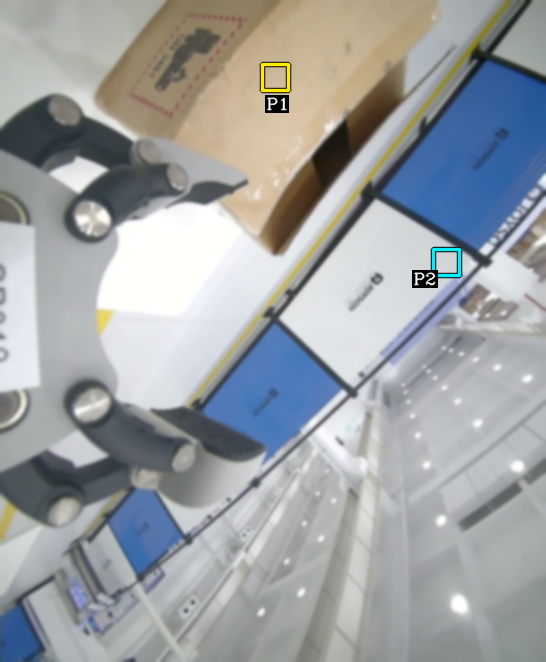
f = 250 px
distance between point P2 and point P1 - 2.3 metres
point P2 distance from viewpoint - 2.0 metres
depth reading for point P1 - 0.2 metres
